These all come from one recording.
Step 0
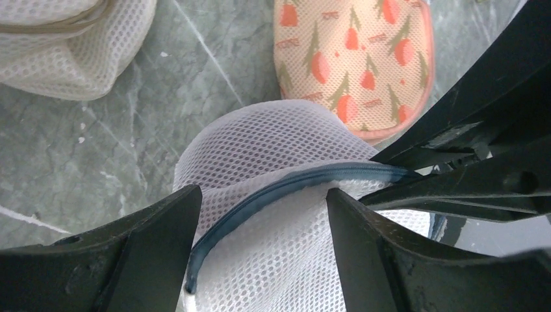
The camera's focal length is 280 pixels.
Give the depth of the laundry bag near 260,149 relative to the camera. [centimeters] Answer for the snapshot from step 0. 17.2 cm
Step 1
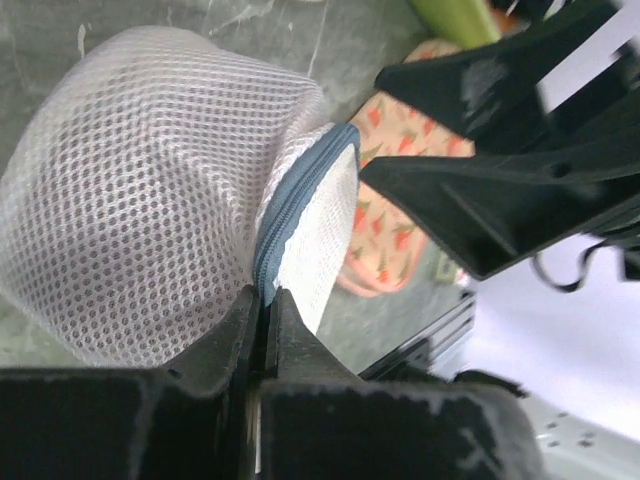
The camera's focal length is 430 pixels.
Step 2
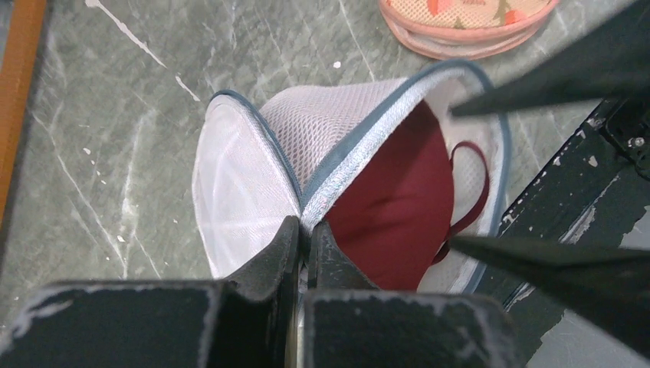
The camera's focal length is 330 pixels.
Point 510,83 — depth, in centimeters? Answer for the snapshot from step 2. 11.0 cm
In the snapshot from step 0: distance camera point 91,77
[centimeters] 17.9 cm
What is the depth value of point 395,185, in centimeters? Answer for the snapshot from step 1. 20.3 cm
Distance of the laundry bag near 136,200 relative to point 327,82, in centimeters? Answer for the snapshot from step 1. 27.0 cm
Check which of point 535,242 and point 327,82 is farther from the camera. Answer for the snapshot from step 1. point 327,82
